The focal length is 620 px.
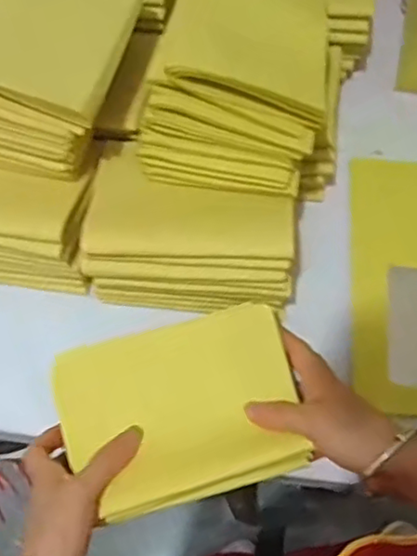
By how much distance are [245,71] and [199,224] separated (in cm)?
12.2

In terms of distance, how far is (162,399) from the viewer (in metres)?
0.500

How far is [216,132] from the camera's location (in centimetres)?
45.0

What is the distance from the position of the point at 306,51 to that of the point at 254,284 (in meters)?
0.187

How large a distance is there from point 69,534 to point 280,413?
0.156 meters

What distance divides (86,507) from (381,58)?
501mm

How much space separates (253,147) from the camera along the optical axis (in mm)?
453

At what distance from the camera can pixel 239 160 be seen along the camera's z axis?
465 mm

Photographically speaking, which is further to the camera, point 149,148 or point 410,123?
point 410,123

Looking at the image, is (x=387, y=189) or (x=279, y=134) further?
(x=387, y=189)

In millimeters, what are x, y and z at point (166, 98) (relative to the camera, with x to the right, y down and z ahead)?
(-30, -129, 435)

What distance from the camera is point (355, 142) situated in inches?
23.51

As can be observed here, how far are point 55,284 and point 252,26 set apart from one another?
0.271 metres

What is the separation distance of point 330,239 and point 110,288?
20.3 centimetres

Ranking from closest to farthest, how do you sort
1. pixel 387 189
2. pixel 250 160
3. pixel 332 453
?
1. pixel 332 453
2. pixel 250 160
3. pixel 387 189

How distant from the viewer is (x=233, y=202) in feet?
1.619

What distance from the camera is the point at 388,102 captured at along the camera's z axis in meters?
0.606

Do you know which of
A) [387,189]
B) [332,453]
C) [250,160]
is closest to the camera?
[332,453]

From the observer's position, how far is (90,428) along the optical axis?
0.478 meters

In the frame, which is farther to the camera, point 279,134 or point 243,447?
point 243,447

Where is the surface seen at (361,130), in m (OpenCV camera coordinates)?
(0.150, -0.144, 0.600)

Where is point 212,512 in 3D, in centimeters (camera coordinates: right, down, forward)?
(0.7, 49.1, 133.4)

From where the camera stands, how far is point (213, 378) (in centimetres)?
50.5
